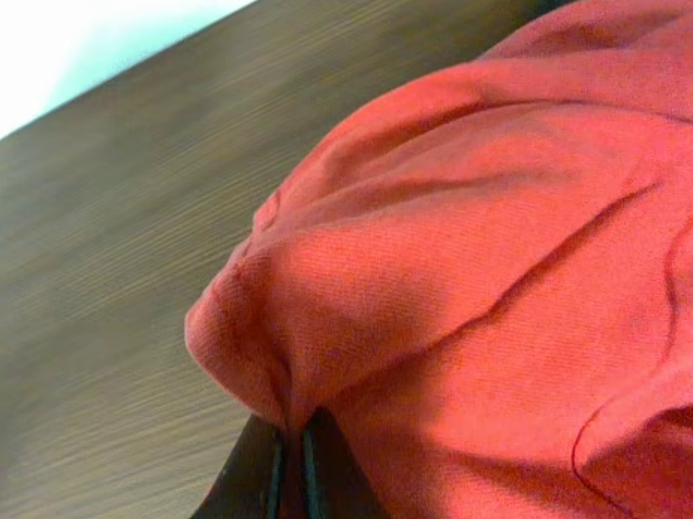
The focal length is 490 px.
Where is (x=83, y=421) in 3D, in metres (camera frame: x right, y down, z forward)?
(-0.142, 0.088, 0.247)

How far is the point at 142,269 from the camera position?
0.262m

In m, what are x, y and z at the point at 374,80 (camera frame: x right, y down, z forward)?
(0.015, -0.097, 0.265)

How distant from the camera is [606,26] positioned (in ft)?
0.658

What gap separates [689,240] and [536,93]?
7.6 cm

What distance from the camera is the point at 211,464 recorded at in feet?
0.759

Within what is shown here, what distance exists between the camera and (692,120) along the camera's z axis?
0.189m

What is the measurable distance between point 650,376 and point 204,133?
23.9 centimetres

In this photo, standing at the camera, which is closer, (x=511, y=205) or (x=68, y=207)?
(x=511, y=205)

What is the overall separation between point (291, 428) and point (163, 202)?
0.214 metres

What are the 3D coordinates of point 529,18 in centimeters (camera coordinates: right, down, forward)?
(9.3, -12.4, 25.9)

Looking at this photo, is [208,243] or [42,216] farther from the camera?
[42,216]

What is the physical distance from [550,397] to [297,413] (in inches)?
4.12

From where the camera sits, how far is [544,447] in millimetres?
164

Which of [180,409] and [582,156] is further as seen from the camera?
[180,409]

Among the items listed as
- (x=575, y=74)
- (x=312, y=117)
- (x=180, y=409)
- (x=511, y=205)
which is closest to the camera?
(x=511, y=205)

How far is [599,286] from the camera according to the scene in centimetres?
17.5

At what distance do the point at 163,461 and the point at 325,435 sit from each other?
19.4cm

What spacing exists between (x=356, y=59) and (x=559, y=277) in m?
0.166

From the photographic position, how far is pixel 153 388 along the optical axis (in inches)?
9.65

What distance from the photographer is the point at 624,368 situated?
0.174 meters

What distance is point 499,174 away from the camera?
0.170 meters

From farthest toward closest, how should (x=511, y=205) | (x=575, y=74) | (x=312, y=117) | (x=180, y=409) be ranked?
1. (x=312, y=117)
2. (x=180, y=409)
3. (x=575, y=74)
4. (x=511, y=205)
